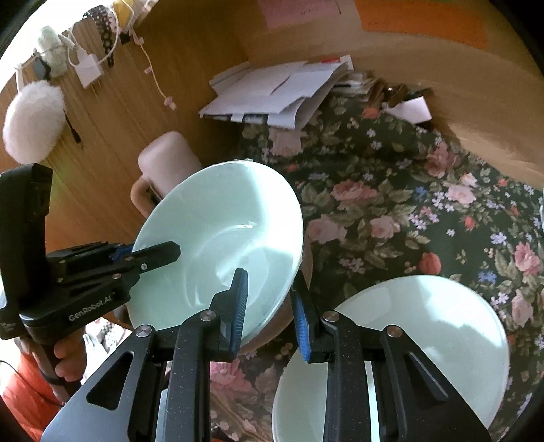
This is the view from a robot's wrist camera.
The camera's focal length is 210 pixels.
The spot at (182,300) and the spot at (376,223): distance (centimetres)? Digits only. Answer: 21.6
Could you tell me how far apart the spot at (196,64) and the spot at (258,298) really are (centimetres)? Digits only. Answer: 39.2
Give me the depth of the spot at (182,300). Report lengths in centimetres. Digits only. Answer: 16.3
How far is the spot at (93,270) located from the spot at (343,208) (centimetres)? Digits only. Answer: 26.3
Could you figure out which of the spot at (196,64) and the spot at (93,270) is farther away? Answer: spot at (196,64)
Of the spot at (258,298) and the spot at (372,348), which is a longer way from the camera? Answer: spot at (258,298)
